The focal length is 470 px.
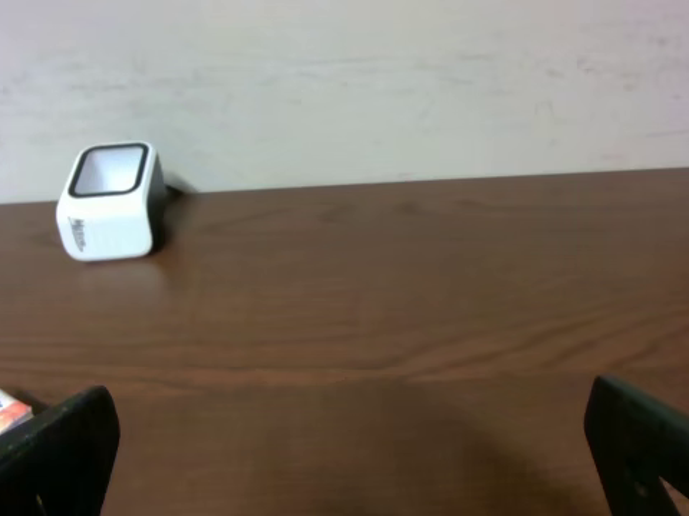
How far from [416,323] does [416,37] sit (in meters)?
0.344

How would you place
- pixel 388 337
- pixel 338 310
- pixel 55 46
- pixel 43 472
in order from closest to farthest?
pixel 43 472, pixel 388 337, pixel 338 310, pixel 55 46

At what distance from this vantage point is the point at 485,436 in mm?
281

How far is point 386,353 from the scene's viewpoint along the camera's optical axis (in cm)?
34.4

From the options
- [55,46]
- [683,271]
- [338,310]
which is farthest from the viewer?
[55,46]

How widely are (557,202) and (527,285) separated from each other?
0.188 m

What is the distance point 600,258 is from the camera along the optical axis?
44.3 cm

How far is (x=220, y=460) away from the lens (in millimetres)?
273

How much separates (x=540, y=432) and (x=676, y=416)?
0.232 metres

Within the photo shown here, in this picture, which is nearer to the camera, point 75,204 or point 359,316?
point 359,316

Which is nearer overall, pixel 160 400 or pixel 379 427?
pixel 379 427

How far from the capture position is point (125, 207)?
441 millimetres

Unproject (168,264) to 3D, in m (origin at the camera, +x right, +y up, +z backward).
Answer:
(-0.174, -0.006, -0.460)

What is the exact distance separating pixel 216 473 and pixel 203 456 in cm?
1.5

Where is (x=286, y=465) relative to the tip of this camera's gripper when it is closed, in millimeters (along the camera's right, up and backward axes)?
(-33, -86, -174)

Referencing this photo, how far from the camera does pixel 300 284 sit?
423 millimetres

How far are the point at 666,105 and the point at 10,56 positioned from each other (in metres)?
0.788

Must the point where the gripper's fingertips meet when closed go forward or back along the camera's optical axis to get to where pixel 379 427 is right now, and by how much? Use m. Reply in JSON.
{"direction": "forward", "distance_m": 0.194}

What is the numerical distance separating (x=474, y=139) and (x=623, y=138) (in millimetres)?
201

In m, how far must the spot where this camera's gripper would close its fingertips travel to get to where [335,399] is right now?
0.222

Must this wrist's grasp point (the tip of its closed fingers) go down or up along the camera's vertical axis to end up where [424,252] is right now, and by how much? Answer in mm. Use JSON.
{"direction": "up", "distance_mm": 39}

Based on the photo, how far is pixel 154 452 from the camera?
0.280 metres

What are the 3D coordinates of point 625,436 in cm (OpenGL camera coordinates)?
(5.0, -3.2, -8.3)

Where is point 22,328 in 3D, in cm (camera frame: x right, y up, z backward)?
(-26.8, -5.9, -38.3)

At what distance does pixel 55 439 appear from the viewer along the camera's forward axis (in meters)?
0.075

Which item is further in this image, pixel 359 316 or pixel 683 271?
pixel 683 271

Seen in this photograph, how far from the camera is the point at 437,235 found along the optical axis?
1.611ft
